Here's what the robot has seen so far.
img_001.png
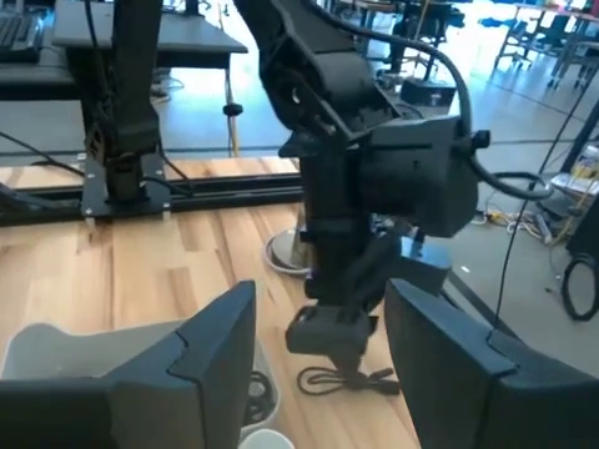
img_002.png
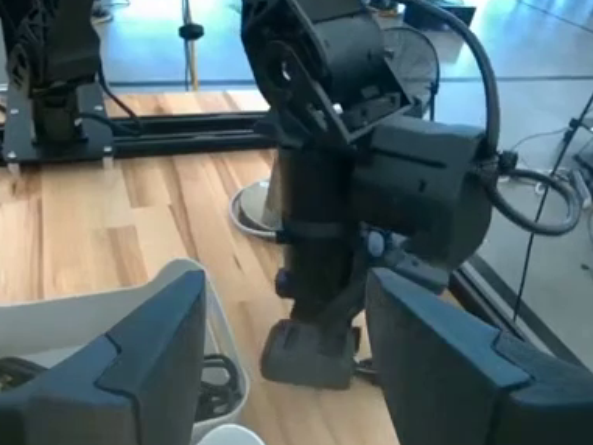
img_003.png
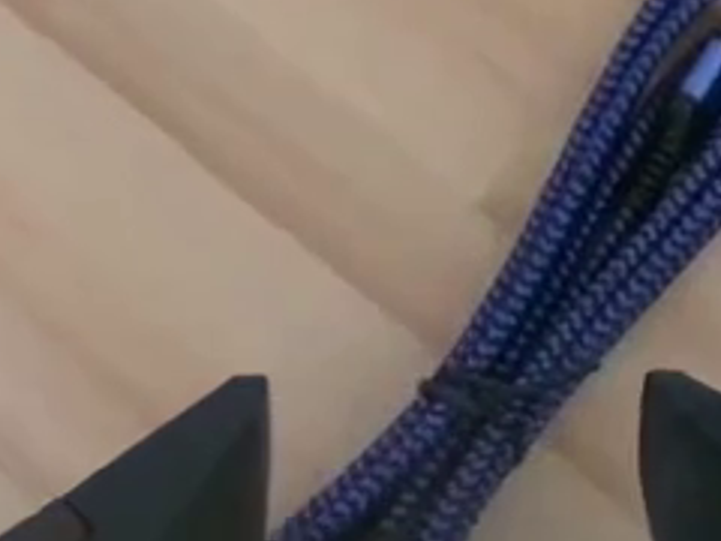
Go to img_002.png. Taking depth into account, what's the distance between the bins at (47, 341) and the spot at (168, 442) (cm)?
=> I'd say 35.2 cm.
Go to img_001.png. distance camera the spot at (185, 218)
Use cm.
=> 62.1 cm or so.
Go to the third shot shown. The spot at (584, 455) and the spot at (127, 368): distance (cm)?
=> That's roughly 7.1 cm.
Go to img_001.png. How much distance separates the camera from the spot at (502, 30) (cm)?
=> I'd say 530.6 cm.
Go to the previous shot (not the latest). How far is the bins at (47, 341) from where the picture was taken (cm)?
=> Somewhere near 37.2 cm.
